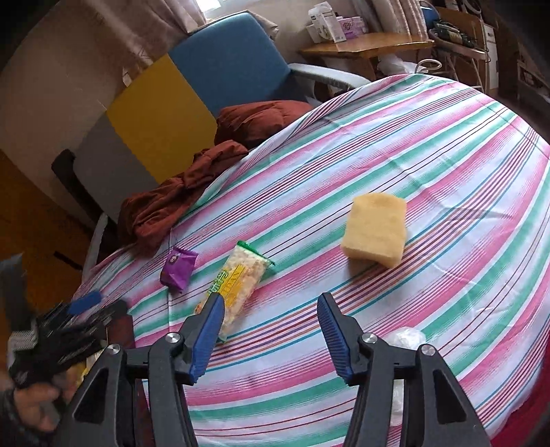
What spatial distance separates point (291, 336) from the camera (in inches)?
7.19

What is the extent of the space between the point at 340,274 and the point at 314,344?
71mm

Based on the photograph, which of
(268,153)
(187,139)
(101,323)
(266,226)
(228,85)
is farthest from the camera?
(187,139)

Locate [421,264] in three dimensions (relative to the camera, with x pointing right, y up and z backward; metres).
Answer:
(0.141, -0.023, -0.158)

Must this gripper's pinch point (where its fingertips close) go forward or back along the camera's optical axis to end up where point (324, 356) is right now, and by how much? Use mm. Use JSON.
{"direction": "forward", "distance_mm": 30}

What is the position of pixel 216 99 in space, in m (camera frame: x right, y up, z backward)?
(-0.210, 0.554, -0.680)

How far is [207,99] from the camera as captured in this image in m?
0.672

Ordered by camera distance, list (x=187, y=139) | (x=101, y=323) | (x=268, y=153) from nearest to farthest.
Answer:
(x=101, y=323) < (x=268, y=153) < (x=187, y=139)

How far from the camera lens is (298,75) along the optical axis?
2.083ft

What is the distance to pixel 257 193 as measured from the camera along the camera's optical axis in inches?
12.04

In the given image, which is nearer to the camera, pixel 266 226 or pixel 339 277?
pixel 339 277

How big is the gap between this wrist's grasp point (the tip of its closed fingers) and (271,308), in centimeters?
8.5

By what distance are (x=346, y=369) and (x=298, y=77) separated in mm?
950

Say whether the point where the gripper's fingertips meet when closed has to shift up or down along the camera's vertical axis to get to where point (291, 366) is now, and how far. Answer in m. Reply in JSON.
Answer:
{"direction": "down", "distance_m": 0.078}

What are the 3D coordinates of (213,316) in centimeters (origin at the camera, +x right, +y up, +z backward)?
(-2.9, -3.9, -10.0)

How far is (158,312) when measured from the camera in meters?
0.272

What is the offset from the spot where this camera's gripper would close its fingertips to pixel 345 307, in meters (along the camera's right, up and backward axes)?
(0.067, -0.024, -0.046)

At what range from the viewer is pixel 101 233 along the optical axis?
810mm

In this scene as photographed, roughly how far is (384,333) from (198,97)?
90.4cm

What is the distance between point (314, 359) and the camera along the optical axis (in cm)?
16.2

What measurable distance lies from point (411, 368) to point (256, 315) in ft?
0.553

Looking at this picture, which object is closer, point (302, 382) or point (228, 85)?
point (302, 382)

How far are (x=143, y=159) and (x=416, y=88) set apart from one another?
39.22 inches

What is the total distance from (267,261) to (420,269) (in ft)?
0.517

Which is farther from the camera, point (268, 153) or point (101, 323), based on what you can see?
point (268, 153)

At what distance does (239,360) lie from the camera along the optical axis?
189 mm

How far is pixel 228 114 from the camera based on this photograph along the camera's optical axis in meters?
0.514
